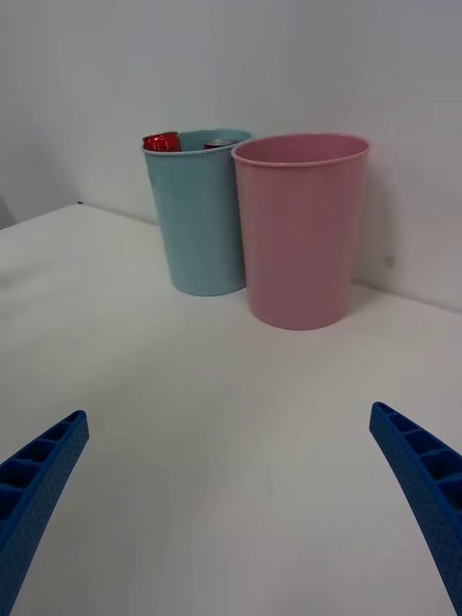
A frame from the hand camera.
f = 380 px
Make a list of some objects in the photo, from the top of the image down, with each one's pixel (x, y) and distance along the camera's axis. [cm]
- red soda can: [167, 141]; 52.1 cm
- red soda can: [215, 143]; 57.5 cm
- light blue trash bin: [194, 188]; 50.3 cm
- pink trash bin: [299, 194]; 40.7 cm

